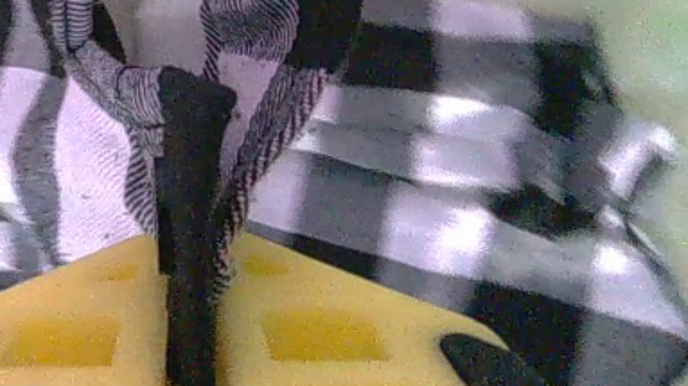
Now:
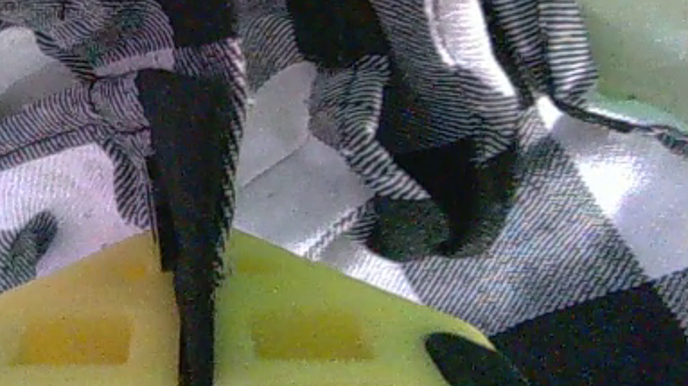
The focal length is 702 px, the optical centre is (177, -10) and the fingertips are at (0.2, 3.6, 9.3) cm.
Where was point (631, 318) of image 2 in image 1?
[560, 320]
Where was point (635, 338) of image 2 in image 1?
[554, 327]
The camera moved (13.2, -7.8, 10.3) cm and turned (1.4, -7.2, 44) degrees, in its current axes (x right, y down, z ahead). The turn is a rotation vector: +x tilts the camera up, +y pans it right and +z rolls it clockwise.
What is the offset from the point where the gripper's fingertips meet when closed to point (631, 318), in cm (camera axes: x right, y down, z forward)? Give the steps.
In image 1: (560, 320)
Lens distortion: small
With the camera's turn undone = (560, 320) rotated by (-1.4, 7.2, -44) degrees = (827, -60)
Parallax in y = -60 - 318 = -378 px
Pixels from centre = -60 - (-10) = -50 px
Depth = (focal length · move down - pixels from centre · move ahead) / parallax = (702 · (-7.8) - (-50) · 10.3) / (-378) = (-5475.6 - (-515)) / (-378) = -4960.6 / (-378) = 13.1 cm
Right of the camera ≈ 8.6 cm
Down from the camera ≈ 6.2 cm
Offset = (right, down, depth) - fingertips = (8.6, 6.2, 13.1) - (0.2, 3.6, 9.3) = (8.4, 2.6, 3.8) cm
Would the fingertips close on that exact spot? no
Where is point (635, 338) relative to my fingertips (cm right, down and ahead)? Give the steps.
In image 1: (554, 327)
Lens distortion: small
With the camera's turn undone = (554, 327) rotated by (-1.4, 7.2, -44) degrees = (827, -50)
Parallax in y = -50 - 338 = -388 px
Pixels from centre = -50 - (-10) = -40 px
Depth = (focal length · move down - pixels from centre · move ahead) / parallax = (702 · (-7.8) - (-40) · 10.3) / (-388) = (-5475.6 - (-412)) / (-388) = -5063.6 / (-388) = 13.1 cm
Right of the camera ≈ 8.7 cm
Down from the camera ≈ 6.6 cm
Offset = (right, down, depth) - fingertips = (8.7, 6.6, 13.1) - (0.2, 3.6, 9.3) = (8.5, 3.0, 3.8) cm
Would the fingertips close on that exact spot? no
